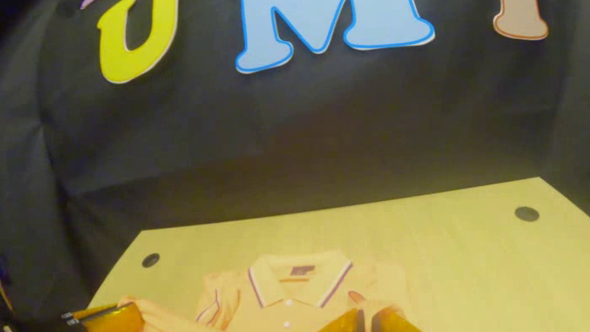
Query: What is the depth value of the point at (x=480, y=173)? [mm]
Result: It's about 492 millimeters away.
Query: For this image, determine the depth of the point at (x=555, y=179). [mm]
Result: Roughly 428 millimeters from the viewpoint.
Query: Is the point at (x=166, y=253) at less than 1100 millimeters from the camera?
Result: Yes.
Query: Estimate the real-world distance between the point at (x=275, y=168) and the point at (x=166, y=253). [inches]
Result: I get 13.3 inches.
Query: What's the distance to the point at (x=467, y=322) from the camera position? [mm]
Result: Estimated at 230 millimeters.
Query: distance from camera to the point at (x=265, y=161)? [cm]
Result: The depth is 54.0 centimeters.
